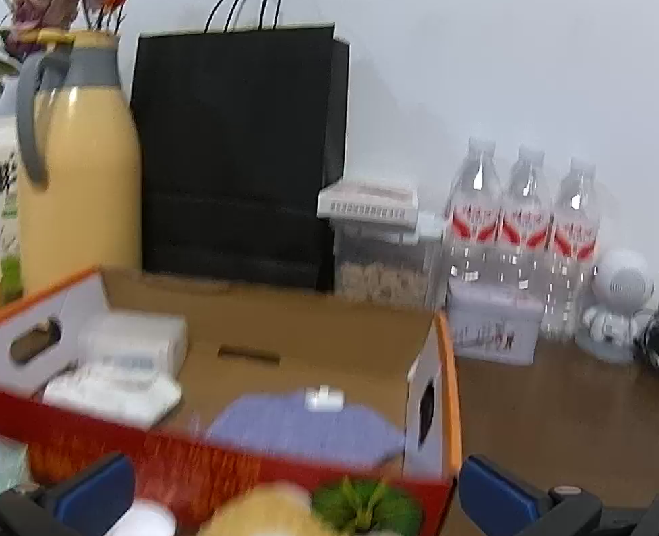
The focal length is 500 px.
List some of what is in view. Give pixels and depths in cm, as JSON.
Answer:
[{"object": "snack jar", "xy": [382, 248], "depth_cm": 50.9}, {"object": "translucent plastic container", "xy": [136, 342], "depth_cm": 37.4}, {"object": "purple cloth", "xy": [298, 426], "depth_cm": 31.1}, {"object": "small white cap", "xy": [323, 397], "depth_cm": 34.2}, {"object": "open red cardboard box", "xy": [446, 386], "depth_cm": 28.6}, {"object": "white crumpled cloth", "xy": [116, 389], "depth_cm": 32.4}]

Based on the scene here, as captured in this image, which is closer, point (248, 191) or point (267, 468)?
point (267, 468)

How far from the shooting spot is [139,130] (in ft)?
1.836

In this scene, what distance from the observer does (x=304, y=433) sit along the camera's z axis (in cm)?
30.6

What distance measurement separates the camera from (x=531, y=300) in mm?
509

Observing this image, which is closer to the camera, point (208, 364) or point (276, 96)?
point (208, 364)

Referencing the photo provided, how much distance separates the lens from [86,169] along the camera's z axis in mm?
434

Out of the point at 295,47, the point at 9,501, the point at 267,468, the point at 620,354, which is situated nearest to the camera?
the point at 9,501

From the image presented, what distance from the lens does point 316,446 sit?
0.295 meters

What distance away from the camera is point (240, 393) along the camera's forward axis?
0.385 metres

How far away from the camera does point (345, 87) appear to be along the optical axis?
1.883 feet

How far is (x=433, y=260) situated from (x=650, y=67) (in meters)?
0.400

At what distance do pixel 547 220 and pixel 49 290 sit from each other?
524mm

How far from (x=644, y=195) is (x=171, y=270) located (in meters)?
0.606

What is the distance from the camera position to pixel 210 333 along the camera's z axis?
44.9cm

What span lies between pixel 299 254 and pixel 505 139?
0.292 meters

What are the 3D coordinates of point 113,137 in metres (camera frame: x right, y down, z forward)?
(-0.209, -0.134, 0.452)

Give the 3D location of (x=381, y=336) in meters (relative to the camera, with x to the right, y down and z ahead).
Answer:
(0.044, 0.058, 0.422)
